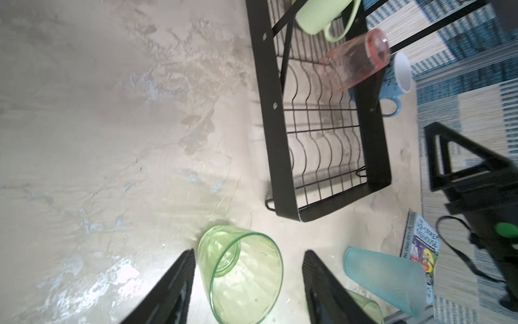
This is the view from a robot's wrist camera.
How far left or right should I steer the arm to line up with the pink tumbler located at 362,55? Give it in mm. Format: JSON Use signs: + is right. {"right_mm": 195}
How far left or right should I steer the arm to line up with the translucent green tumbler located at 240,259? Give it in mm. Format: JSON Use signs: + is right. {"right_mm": -14}
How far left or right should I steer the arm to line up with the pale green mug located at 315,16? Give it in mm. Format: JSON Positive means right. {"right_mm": 117}
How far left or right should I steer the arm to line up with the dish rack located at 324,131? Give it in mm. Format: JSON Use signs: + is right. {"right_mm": 157}
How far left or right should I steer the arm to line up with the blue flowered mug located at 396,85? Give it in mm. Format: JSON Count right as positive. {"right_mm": 301}
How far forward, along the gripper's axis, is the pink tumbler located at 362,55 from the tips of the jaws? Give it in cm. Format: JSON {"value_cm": 29.2}
